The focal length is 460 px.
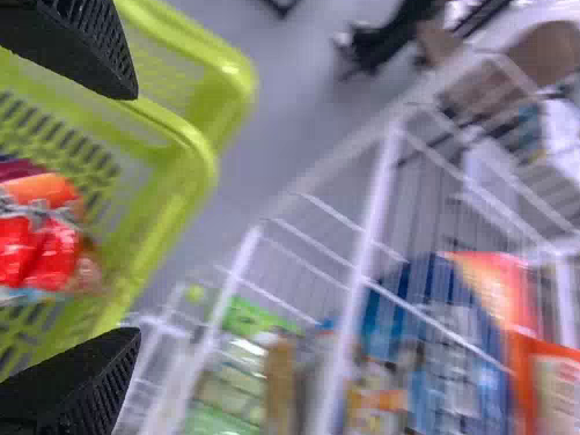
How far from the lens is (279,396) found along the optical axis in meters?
0.500

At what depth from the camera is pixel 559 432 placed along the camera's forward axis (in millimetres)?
285

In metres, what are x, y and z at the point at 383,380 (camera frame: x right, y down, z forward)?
(0.089, 0.154, 0.427)

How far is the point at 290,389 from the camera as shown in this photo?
49.1cm

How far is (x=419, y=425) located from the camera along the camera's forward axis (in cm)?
38.7

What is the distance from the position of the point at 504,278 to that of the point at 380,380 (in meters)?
0.155

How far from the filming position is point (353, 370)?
45.3cm

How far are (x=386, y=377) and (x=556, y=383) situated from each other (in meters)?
0.160

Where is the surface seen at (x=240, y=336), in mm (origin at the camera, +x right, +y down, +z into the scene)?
(-84, 203, 788)

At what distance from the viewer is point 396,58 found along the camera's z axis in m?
2.287

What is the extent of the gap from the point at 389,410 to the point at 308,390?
9.4 centimetres

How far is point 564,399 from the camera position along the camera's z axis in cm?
29.2

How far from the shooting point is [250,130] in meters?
1.592

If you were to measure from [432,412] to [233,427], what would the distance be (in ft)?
1.408

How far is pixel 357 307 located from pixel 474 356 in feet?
0.534

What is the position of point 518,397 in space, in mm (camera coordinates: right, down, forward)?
(173, 137, 335)

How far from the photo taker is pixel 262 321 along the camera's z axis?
0.811 m

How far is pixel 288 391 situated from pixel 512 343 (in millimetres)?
233
